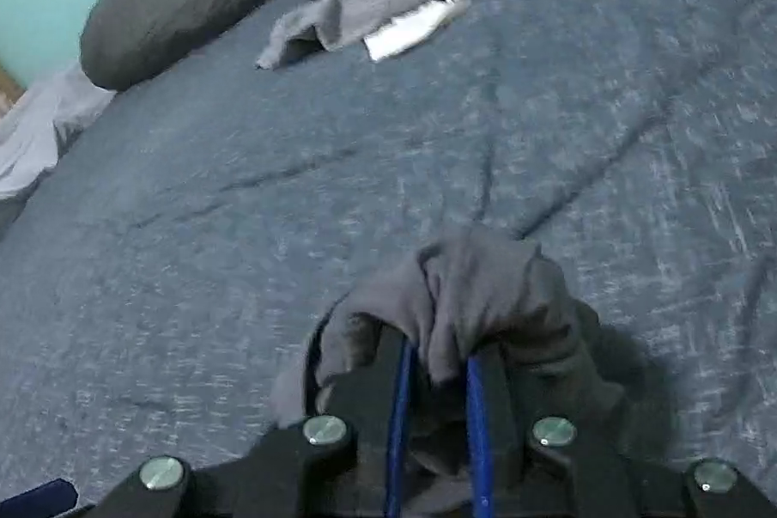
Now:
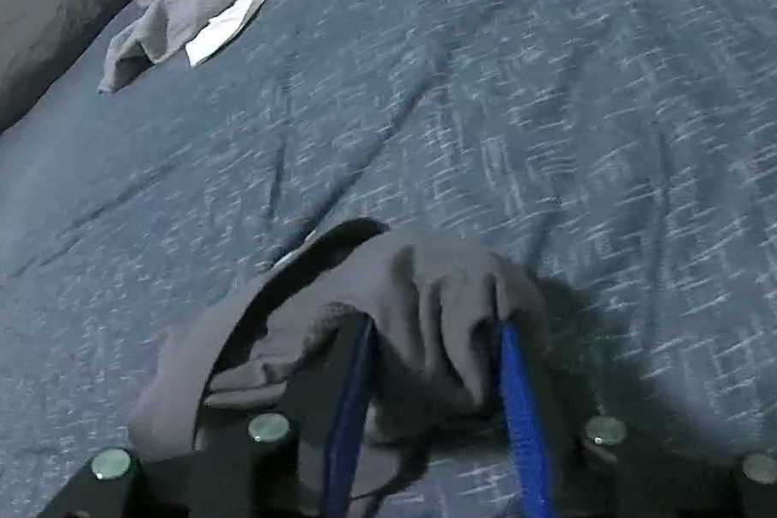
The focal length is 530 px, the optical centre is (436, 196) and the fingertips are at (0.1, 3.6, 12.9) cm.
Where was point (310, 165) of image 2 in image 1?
[525, 176]
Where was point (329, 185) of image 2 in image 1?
[548, 198]
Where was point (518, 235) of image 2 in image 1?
[740, 271]
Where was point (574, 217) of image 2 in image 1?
out of view
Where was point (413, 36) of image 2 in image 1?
[633, 76]
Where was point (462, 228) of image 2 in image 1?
[692, 257]
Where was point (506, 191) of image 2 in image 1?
[731, 232]
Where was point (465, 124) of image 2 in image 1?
[690, 165]
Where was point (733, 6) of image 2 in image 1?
out of view
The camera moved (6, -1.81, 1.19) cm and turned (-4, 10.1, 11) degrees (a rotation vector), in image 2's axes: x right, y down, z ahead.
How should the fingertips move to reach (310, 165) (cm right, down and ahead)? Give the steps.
Same point in image 1: (525, 176)
Lens distortion: small
Corrected for the turn = (525, 176) rotated by (4, -10.1, -11) degrees = (423, 132)
Shift in x = 423 − 310 = 113 px
Pixels from centre = 423 − 436 = -13 px
Depth = (focal length × move right − pixels from centre × move ahead) / shift = (530 × 6 − (-13) × 1.19) / 113 = (3180 − (-15.47)) / 113 = 3195.47 / 113 = 28.3 cm
Right of the camera ≈ -6.9 cm
Down from the camera ≈ -1.7 cm
From the fingertips = (right, down, depth) − fingertips = (-6.9, -1.7, 28.3) − (0.1, 3.6, 12.9) = (-7.0, -5.3, 15.4) cm
Would closing now pinch that exact spot? no
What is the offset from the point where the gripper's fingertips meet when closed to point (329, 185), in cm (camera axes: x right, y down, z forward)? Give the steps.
Same point in image 1: (548, 198)
Lens distortion: small
Corrected for the turn = (548, 198) rotated by (4, -10.1, -11) degrees = (449, 149)
Shift in x = 449 − 329 = 120 px
Pixels from centre = 449 − 436 = 13 px
Depth = (focal length × move right − pixels from centre × move ahead) / shift = (530 × 6 − 13 × 1.19) / 120 = (3180 − 15.47) / 120 = 3164.53 / 120 = 26.4 cm
Right of the camera = (x − centre x) × depth / focal length = (329 − 436) × 26.4 / 530 = -5.3 cm
Down from the camera = (y − centre y) × depth / focal length = (185 − 196) × 26.4 / 530 = -0.5 cm
From the fingertips = (right, down, depth) − fingertips = (-5.3, -0.5, 26.4) − (0.1, 3.6, 12.9) = (-5.4, -4.1, 13.5) cm
Would closing now pinch that exact spot? no
